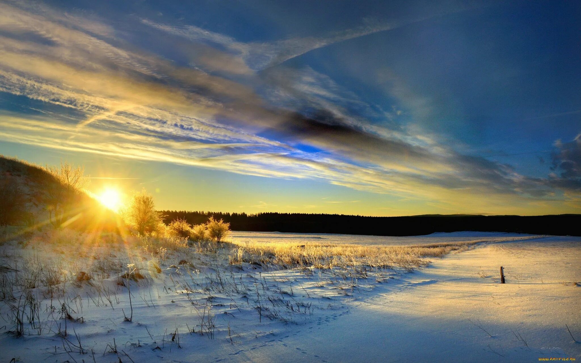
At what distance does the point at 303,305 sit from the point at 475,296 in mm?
4234

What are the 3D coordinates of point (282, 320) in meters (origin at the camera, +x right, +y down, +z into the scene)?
(-0.15, 2.43, 4.80)

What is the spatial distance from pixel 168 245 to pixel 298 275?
9977mm

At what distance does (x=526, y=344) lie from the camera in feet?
11.7

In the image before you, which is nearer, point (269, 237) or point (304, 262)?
point (304, 262)

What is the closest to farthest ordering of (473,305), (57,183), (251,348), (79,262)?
(251,348) < (473,305) < (79,262) < (57,183)

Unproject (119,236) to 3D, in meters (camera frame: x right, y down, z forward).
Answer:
(-10.23, 3.28, 16.42)

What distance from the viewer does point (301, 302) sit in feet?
19.8

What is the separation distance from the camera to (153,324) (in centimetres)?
435

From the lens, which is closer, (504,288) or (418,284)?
(504,288)

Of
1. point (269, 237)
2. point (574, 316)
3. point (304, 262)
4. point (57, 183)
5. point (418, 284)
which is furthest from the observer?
point (269, 237)

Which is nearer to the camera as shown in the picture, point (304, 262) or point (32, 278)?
point (32, 278)

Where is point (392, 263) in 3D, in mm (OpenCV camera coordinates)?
(5109, 4104, 13758)

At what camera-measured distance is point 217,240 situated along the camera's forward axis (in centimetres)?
2747

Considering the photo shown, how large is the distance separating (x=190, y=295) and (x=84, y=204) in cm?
1968

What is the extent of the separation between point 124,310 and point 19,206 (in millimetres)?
15356

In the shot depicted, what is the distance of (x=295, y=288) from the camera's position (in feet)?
25.0

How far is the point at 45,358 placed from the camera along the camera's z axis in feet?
10.2

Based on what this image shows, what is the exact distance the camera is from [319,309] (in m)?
5.66

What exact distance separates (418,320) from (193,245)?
1853 centimetres

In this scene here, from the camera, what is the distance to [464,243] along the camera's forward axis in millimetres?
43469

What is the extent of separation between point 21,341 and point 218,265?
8859 millimetres

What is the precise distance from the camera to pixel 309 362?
3295 mm
